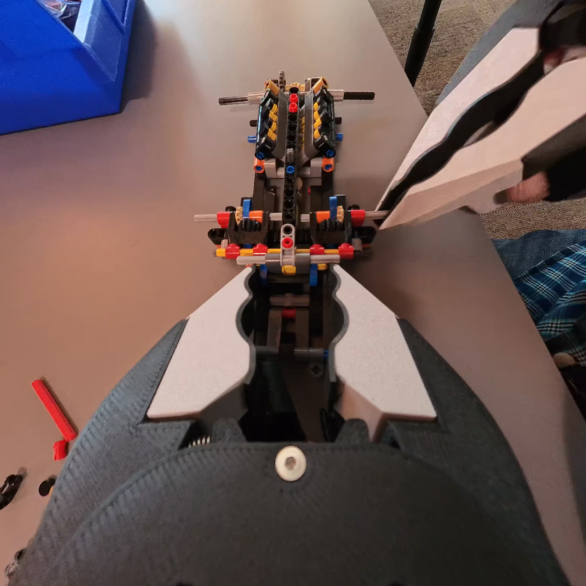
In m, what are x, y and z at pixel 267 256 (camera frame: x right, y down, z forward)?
(-0.014, -0.019, 0.130)

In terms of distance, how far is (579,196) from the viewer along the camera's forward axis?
12.1cm

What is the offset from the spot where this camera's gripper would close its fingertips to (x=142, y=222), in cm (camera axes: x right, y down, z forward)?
(-11.6, -3.9, 3.7)

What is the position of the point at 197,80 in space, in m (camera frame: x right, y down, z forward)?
(-0.088, -0.195, 0.226)

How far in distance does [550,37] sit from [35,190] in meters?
0.350

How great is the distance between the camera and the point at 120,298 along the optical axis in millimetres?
172

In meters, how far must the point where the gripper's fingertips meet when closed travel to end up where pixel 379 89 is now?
0.172

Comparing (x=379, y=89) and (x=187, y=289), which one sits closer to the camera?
(x=187, y=289)

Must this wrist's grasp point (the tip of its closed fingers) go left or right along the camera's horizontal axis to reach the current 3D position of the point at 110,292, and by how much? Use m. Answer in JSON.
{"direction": "left", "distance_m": 0.130}

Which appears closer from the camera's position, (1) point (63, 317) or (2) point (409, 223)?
(2) point (409, 223)

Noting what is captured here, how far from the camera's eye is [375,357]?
7.7 cm

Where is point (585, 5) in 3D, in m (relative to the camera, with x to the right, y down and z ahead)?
(0.116, -0.114, 0.097)

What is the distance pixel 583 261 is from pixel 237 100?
315mm

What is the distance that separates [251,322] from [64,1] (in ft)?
0.961

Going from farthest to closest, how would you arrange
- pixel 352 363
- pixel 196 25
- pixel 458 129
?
1. pixel 196 25
2. pixel 458 129
3. pixel 352 363

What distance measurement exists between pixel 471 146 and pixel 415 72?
558mm

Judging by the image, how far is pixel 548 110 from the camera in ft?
0.319

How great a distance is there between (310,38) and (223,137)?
0.423ft

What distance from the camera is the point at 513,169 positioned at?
0.102 metres

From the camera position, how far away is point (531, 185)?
11.8cm

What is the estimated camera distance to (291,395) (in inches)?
5.60

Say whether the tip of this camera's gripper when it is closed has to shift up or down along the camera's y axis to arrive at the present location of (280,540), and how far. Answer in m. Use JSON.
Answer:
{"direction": "down", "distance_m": 0.056}

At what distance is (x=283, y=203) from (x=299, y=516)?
0.132 metres

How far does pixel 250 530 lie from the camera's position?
0.135ft

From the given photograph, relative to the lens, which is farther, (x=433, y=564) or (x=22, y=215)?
(x=22, y=215)

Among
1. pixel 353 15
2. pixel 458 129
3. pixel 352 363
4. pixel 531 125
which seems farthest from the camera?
pixel 353 15

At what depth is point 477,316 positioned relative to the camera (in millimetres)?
143
